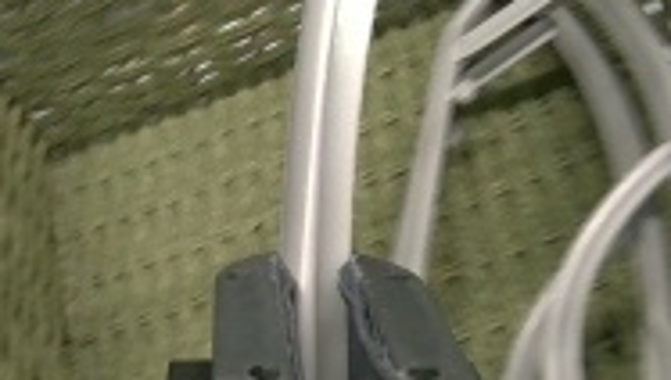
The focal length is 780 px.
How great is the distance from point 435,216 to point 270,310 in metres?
0.22

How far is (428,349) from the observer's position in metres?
0.09

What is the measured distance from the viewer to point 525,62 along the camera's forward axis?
0.35m

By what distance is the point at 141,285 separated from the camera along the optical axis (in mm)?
317

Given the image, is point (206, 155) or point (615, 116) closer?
point (615, 116)

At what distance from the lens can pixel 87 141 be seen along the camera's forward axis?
36.7 cm

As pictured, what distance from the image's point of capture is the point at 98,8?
0.33m

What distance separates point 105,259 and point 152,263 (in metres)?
0.02

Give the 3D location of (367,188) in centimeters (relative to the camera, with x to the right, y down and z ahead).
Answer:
(1.2, 0.0, 32.7)

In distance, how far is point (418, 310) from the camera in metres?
0.09

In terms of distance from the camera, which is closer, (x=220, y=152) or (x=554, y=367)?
(x=554, y=367)

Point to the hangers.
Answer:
(622, 170)

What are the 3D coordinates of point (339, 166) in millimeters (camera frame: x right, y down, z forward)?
(0, -3, 112)

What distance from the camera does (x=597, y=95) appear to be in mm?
292

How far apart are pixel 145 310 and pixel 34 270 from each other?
47 millimetres

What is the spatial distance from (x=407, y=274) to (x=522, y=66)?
26.3 cm

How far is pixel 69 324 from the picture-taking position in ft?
1.02

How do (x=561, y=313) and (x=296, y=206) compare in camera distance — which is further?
(x=561, y=313)
